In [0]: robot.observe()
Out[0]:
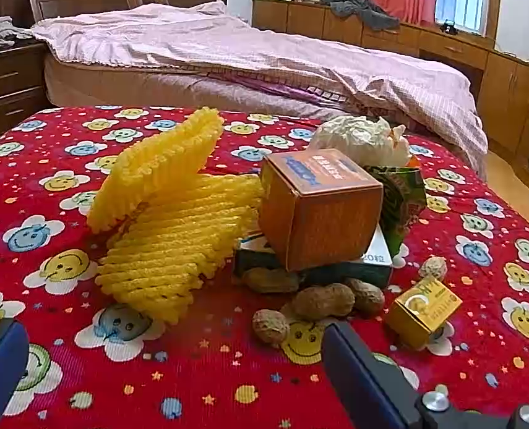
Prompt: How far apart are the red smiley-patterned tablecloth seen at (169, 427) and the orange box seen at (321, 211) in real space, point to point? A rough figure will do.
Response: 112 mm

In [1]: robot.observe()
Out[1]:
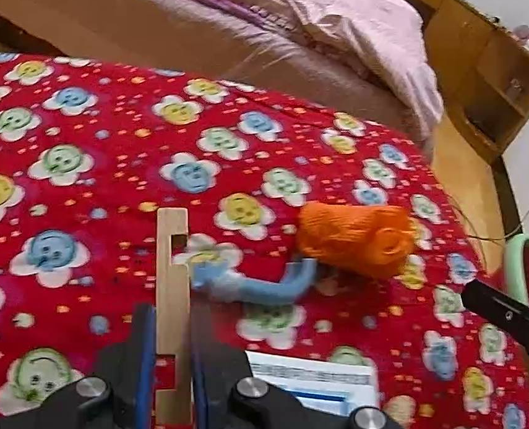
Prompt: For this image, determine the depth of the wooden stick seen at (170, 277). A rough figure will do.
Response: 122 mm

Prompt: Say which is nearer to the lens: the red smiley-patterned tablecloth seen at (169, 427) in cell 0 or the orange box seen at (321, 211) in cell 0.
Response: The red smiley-patterned tablecloth

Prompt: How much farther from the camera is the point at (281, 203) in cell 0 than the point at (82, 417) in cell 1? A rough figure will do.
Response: 117 mm

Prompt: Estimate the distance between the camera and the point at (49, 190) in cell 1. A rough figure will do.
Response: 203 mm

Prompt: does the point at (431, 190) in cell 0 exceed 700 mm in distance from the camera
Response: Nope

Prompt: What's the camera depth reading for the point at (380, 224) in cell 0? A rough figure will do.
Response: 242 mm

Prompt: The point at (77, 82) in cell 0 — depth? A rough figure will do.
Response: 1466 mm

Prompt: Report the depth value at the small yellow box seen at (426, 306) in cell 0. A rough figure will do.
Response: 182 mm

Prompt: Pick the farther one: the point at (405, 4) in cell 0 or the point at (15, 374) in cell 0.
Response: The point at (405, 4) in cell 0

